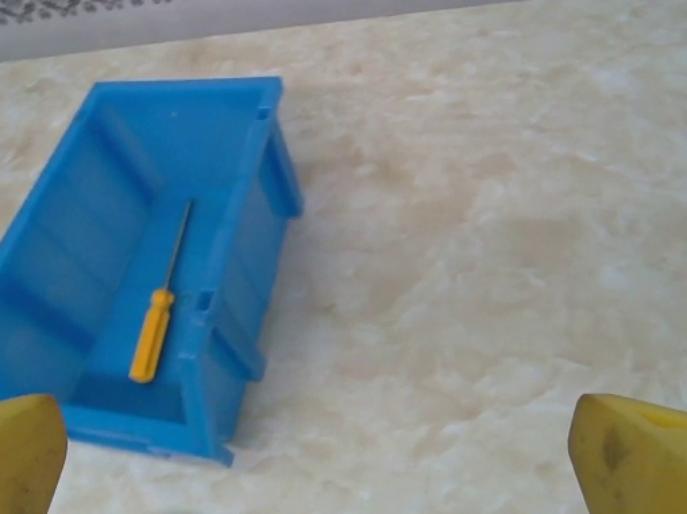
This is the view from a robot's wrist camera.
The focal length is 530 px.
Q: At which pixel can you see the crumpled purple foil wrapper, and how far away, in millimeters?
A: not found
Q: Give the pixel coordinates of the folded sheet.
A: folded sheet not found
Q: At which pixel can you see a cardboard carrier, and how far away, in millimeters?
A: not in view
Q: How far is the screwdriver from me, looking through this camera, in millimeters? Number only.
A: 378
